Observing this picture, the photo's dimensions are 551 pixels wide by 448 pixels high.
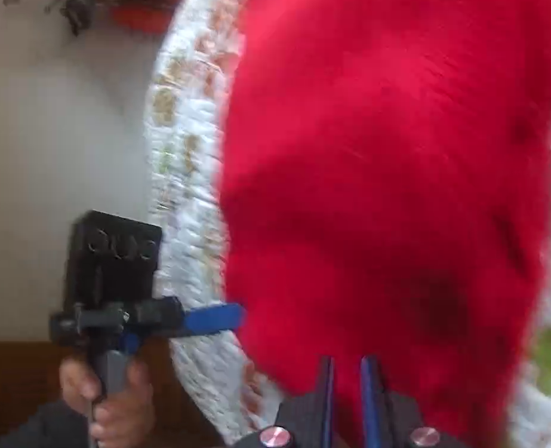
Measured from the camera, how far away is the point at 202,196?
382mm

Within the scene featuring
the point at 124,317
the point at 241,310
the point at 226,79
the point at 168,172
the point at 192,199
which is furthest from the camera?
the point at 168,172

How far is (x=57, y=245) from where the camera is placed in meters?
2.025

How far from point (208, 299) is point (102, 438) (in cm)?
17.8

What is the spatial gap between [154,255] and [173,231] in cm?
13.3

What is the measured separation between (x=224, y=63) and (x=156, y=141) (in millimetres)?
282

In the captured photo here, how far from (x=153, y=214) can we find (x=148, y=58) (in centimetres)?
191.6

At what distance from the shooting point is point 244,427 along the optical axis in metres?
0.326

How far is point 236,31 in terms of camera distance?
0.351 metres

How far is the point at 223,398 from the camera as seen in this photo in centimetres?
36.7

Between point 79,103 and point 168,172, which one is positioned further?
point 79,103

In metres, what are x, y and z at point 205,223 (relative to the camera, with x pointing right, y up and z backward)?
(-0.072, 0.001, -0.371)

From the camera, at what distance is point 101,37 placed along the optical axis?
1.881 meters

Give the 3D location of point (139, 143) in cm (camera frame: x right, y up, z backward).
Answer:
(-88.6, 53.0, -221.2)

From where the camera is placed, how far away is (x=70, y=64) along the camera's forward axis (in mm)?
1829

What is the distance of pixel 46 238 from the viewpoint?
6.486ft

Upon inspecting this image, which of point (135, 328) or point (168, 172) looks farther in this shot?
point (168, 172)

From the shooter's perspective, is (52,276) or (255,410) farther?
(52,276)

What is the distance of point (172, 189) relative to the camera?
47.8cm

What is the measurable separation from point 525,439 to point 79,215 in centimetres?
239.8

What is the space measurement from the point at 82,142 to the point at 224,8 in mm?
1994

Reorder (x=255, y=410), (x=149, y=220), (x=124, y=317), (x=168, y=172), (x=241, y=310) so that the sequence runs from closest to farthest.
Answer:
(x=124, y=317) < (x=241, y=310) < (x=255, y=410) < (x=168, y=172) < (x=149, y=220)

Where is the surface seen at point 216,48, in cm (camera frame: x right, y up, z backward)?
(-7.6, 20.6, -39.1)
